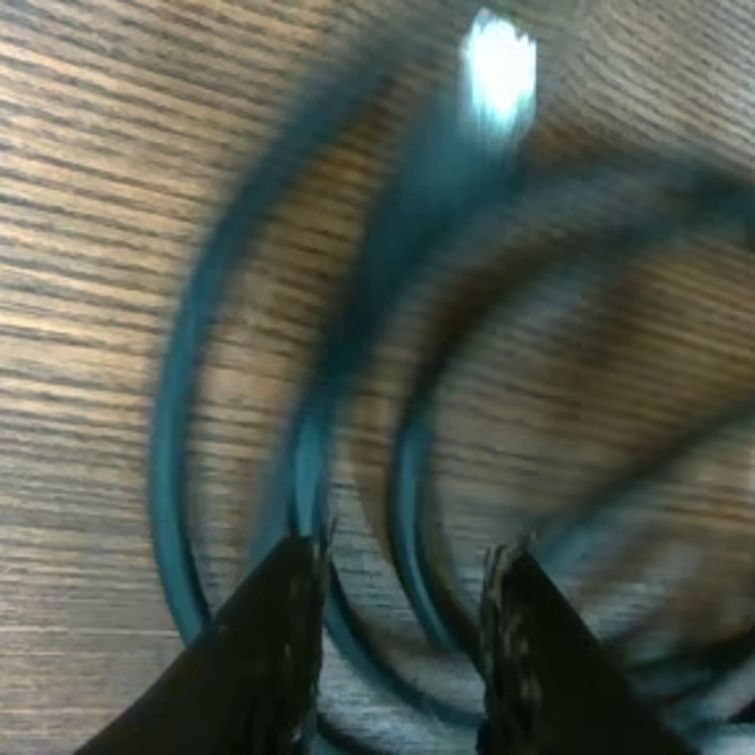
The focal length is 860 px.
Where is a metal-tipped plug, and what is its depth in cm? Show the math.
Pixel: (497, 56)
Edges: (494, 143), (500, 17)
Size in the image = sqrt((500 - 494)^2 + (143 - 17)^2) = 126 px
Real size ≈ 1.9 cm
Distance = focal length * real size / size in the image = 860 * 1.9 / 126 = 13.0 cm
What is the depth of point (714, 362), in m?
0.169
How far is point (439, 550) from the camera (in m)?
0.155
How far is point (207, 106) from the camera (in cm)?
11.7
